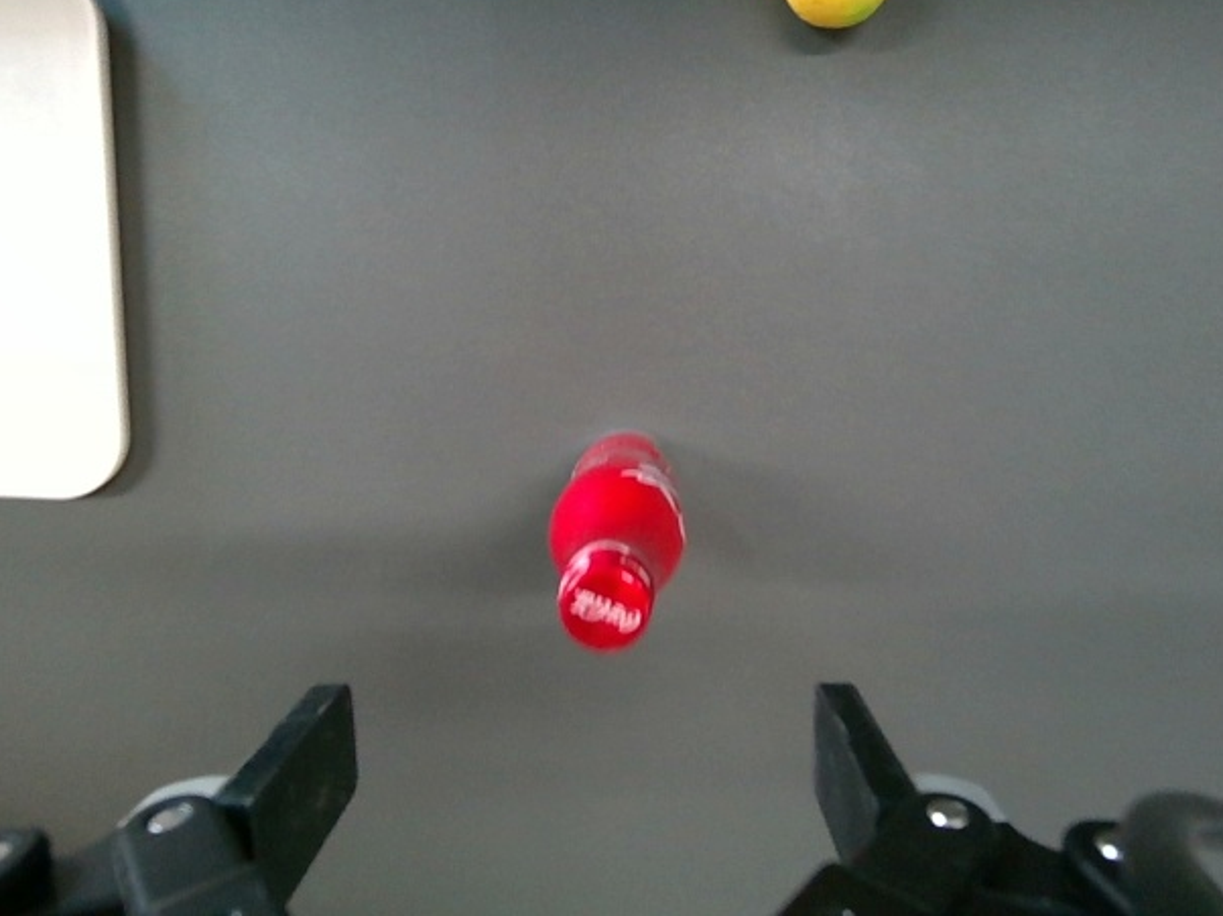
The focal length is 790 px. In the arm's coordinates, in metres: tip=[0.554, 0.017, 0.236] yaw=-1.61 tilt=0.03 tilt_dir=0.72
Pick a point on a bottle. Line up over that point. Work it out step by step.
Bottle: at (618, 539)
Where the gripper would land: (595, 600)
Gap right in the picture ≈ 0.006 m
Gap up in the picture ≈ 0.010 m
Picture right, in the arm's axes = (cos(yaw), sin(yaw)) = (cos(-1.61), sin(-1.61)) = (-0.039, -0.999)
Picture up, in the arm's axes = (-sin(yaw), cos(yaw)) = (0.999, -0.039)
Move = gap right × picture right + gap up × picture up = 0.006 × (-0.039, -0.999) + 0.010 × (0.999, -0.039) = (0.010, -0.006) m
New position = tip + move = (0.554, 0.017) + (0.010, -0.006) = (0.564, 0.011) m
Length of the move = √(0.010² + (-0.006)²) = 0.012 m
Lined up to begin with (within 0.02 m)? 0.012 < 0.02, so yes
